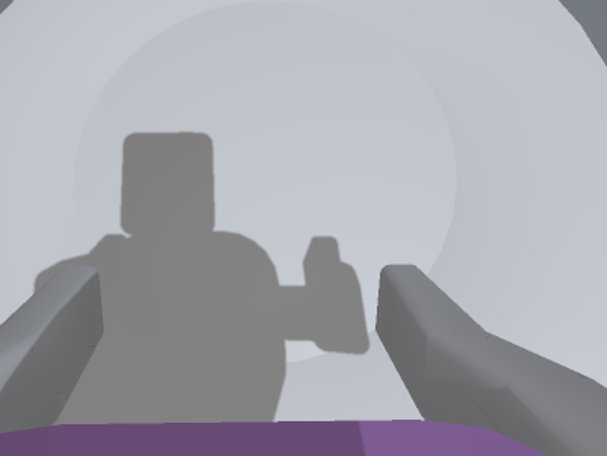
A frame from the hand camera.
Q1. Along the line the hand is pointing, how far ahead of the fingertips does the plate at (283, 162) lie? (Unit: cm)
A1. 7.0 cm.

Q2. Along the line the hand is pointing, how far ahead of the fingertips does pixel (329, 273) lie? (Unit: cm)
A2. 4.6 cm.

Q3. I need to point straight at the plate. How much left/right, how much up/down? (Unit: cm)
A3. 1.7 cm to the right / 1.9 cm up.

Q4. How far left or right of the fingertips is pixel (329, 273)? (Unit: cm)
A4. 3.1 cm to the right.

